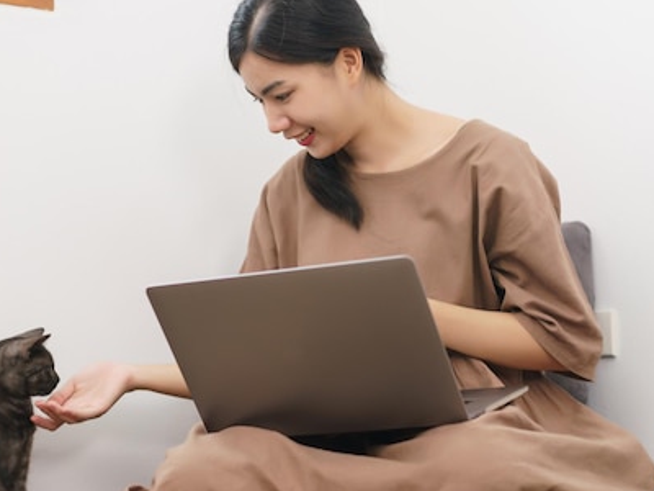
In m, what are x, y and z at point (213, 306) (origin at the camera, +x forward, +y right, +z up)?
(1.72, -0.14, -0.08)

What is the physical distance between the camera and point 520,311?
196 centimetres

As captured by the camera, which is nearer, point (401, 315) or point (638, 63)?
point (401, 315)

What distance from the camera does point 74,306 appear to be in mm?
2195

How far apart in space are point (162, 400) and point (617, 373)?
2.40 feet

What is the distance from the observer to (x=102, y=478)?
2.21m

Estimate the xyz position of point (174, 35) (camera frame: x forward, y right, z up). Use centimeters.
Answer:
(236, -26, 35)

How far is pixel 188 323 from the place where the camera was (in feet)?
5.78

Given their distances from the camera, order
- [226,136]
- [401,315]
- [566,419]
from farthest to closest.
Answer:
[226,136] → [566,419] → [401,315]

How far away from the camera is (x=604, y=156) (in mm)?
2268

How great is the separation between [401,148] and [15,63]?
0.61 m

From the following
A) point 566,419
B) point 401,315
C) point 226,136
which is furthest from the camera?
point 226,136

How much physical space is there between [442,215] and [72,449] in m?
0.69

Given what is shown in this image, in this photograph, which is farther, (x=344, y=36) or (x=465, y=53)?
(x=465, y=53)

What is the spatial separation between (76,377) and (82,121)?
0.44m

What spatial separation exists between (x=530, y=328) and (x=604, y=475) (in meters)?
0.22

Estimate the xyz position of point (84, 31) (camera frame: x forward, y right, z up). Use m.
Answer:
(2.25, -0.39, 0.34)

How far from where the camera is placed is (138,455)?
2253mm

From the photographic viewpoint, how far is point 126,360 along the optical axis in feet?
7.40

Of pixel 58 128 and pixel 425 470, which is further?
pixel 58 128

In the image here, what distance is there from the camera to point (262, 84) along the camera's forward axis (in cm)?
200

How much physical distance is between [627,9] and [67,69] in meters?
0.89

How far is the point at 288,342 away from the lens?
1714 millimetres
